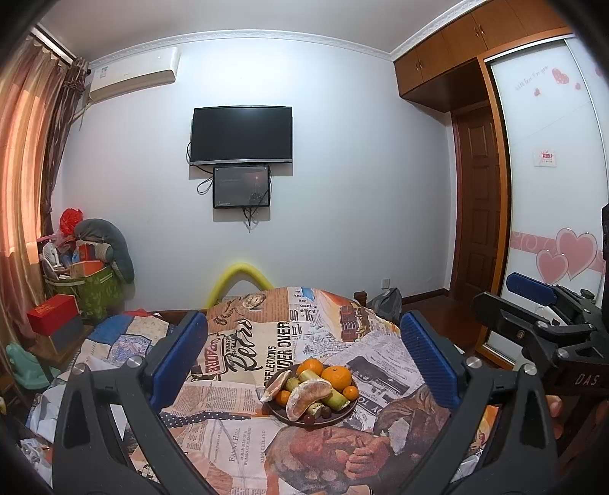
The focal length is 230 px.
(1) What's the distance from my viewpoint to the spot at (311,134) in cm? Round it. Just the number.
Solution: 166
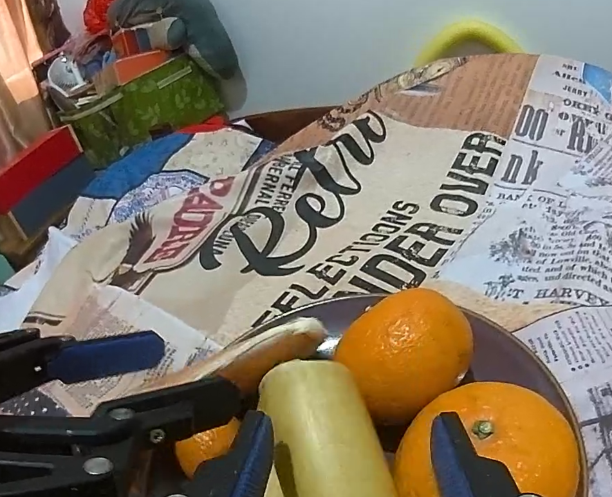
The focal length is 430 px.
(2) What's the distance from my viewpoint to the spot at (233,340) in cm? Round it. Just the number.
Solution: 25
